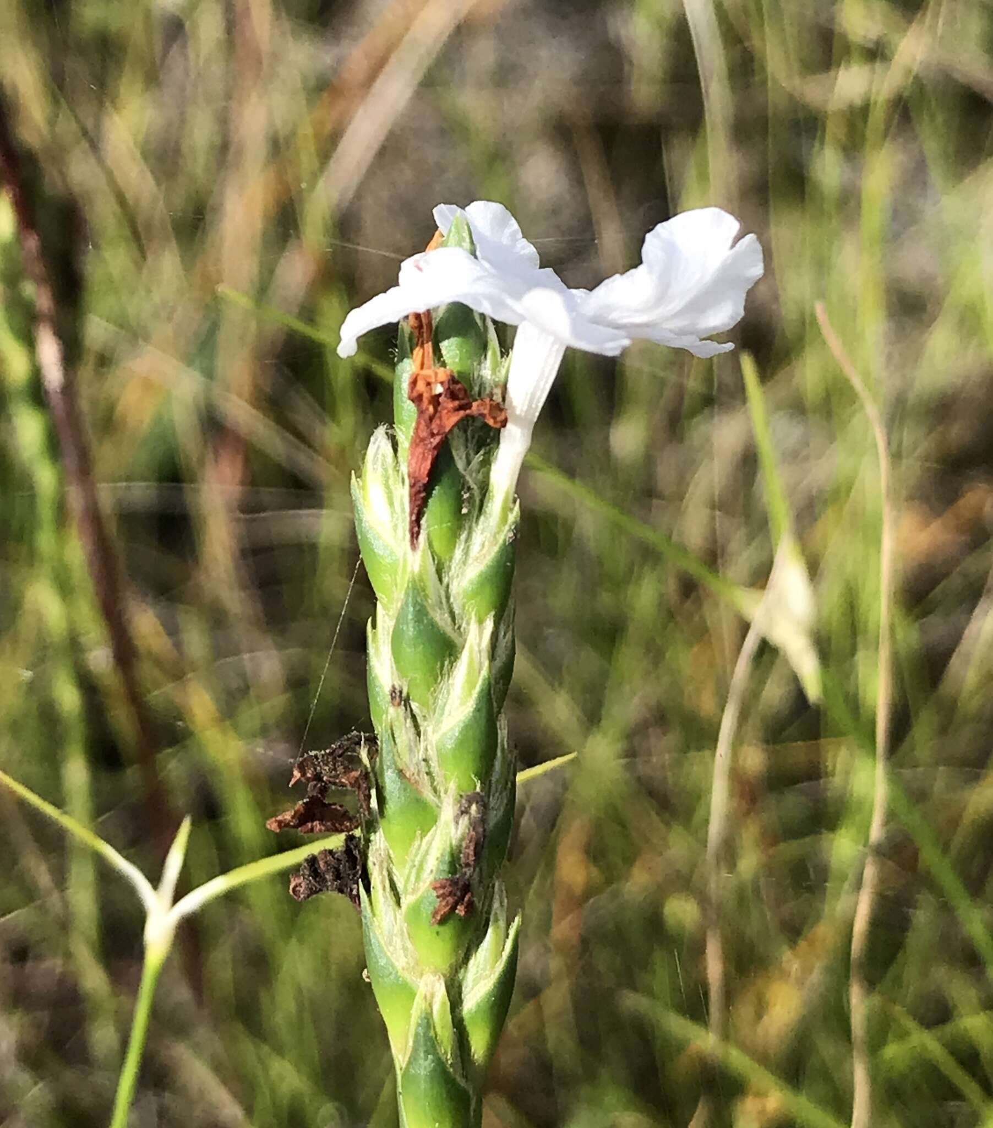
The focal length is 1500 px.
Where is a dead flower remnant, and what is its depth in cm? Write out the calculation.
Position in the image: (436, 414)
Opposite edges: (414, 547), (432, 240)
Apparent span = sqrt((432 - 414)^2 + (547 - 240)^2) = 308 px
True span ≈ 1.6 cm
Depth = focal length * true span / apparent span = 1500 * 1.6 / 308 = 7.8 cm
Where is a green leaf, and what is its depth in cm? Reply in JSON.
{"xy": [387, 981], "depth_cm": 8.4}
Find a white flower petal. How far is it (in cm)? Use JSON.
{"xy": [435, 292], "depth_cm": 7.2}
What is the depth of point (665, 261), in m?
0.08
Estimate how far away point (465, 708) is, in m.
0.08
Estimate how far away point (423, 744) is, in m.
0.08
